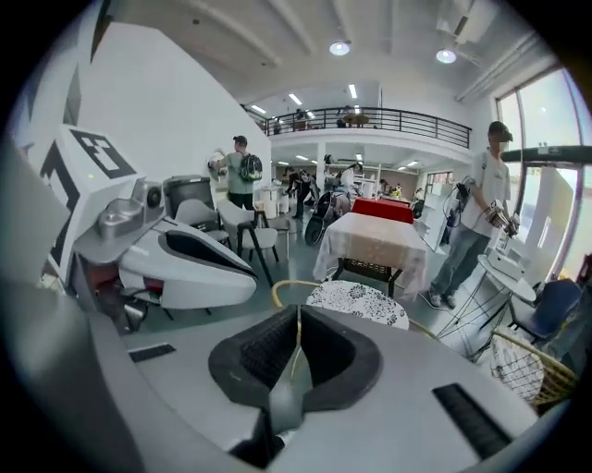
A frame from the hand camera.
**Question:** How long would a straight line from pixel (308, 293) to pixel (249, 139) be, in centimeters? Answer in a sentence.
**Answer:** As the crow flies, pixel (308, 293) to pixel (249, 139) is 347.3 centimeters.

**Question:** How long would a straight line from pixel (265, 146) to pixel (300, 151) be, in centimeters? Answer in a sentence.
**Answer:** As the crow flies, pixel (265, 146) to pixel (300, 151) is 194.1 centimeters.

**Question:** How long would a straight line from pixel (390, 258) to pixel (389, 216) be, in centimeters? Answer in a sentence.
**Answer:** As the crow flies, pixel (390, 258) to pixel (389, 216) is 98.7 centimeters.

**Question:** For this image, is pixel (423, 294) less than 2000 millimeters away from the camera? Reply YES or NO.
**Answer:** YES

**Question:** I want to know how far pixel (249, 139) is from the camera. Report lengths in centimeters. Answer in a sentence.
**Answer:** Along the camera's viewing axis, pixel (249, 139) is 280.9 centimeters out.

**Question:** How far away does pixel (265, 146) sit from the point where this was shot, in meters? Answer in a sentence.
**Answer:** Looking through the camera, pixel (265, 146) is about 3.372 meters away.

